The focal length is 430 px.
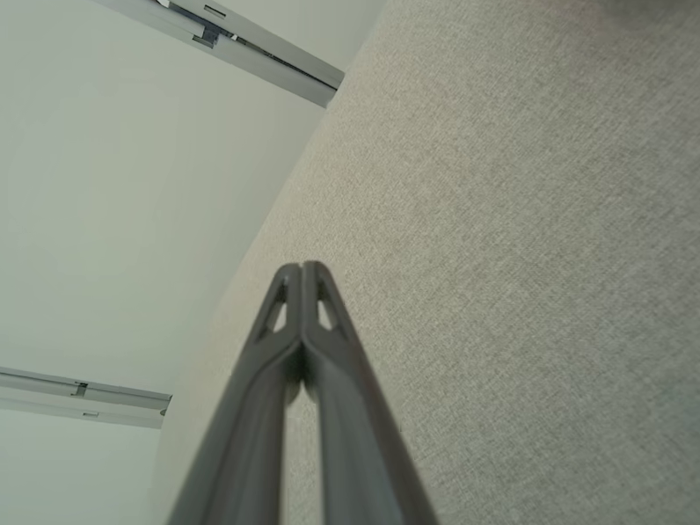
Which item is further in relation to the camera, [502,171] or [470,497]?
[502,171]

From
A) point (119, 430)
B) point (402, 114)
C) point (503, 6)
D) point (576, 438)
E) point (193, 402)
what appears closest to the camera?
point (576, 438)

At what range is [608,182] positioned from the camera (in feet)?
0.581

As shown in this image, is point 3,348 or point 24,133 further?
point 3,348

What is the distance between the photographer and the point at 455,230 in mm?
231

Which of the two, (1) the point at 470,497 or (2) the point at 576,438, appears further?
(1) the point at 470,497

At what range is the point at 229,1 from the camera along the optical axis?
650mm

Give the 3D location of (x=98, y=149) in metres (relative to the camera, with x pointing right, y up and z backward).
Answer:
(-0.476, 0.215, -0.752)

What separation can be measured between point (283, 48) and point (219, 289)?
0.580 metres

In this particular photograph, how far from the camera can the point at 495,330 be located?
7.88 inches

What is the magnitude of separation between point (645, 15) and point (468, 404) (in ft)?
0.573

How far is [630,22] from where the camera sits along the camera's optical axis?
0.183 metres

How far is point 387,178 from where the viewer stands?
0.962 ft

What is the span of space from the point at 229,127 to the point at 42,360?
850 mm

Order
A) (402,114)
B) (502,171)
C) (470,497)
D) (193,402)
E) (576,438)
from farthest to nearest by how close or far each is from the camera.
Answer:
(193,402), (402,114), (502,171), (470,497), (576,438)

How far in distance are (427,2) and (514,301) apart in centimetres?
24.7

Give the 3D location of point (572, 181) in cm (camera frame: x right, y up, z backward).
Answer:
(9.0, 3.3, -18.8)

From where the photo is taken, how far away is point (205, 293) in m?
1.038

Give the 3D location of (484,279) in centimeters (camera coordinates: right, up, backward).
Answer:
(6.0, -0.7, -21.0)

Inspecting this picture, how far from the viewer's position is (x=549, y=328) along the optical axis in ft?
0.599

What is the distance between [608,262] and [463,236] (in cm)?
6.9

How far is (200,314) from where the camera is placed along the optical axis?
42.40 inches

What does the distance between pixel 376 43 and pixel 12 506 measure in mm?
1165
